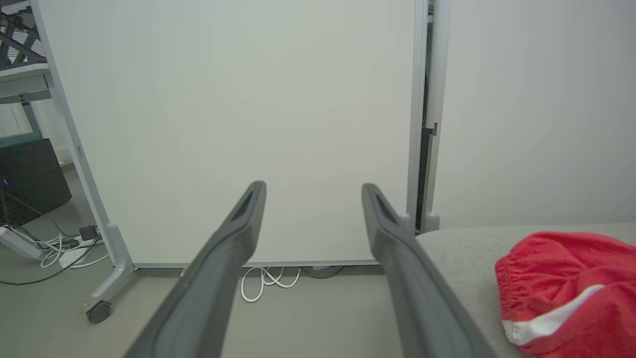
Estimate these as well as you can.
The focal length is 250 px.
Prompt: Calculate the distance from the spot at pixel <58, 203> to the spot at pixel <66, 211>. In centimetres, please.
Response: About 16.5 centimetres apart.

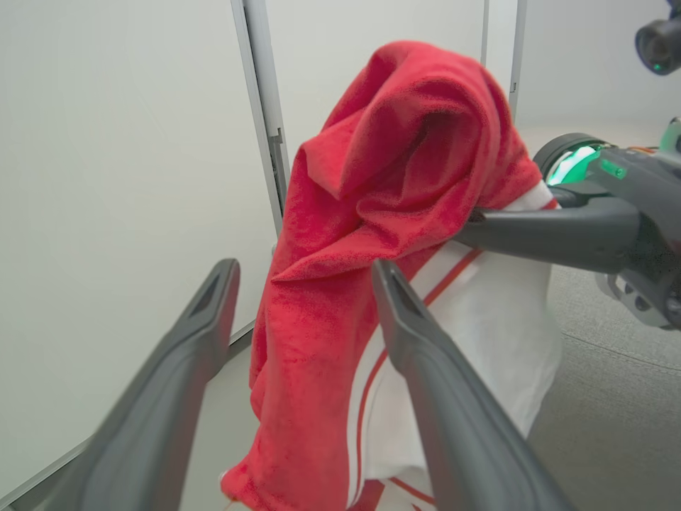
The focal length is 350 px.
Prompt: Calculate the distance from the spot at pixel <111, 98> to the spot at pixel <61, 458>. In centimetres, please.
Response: About 63.4 centimetres apart.

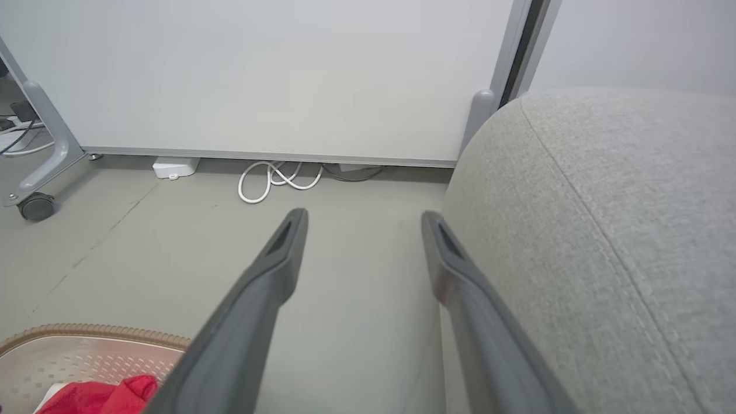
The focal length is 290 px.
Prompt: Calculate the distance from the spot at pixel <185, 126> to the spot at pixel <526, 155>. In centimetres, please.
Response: About 68.6 centimetres apart.

